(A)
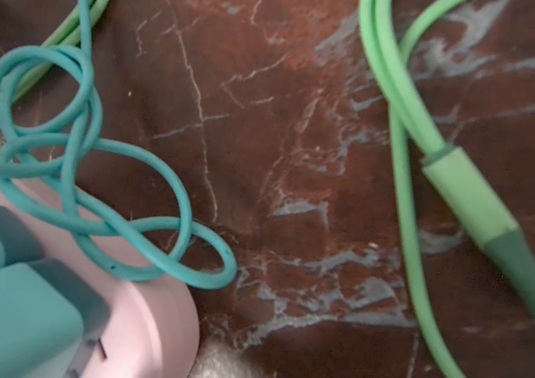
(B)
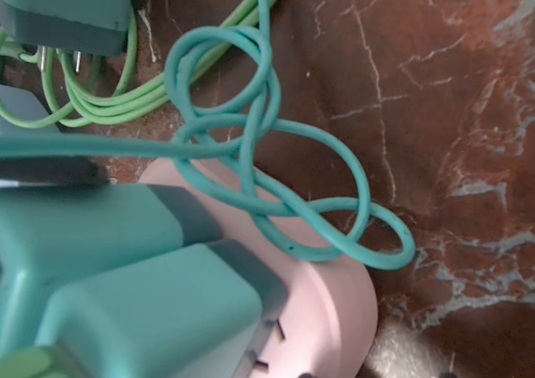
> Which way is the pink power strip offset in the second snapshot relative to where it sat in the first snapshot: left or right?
right
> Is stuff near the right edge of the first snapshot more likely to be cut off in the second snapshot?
yes
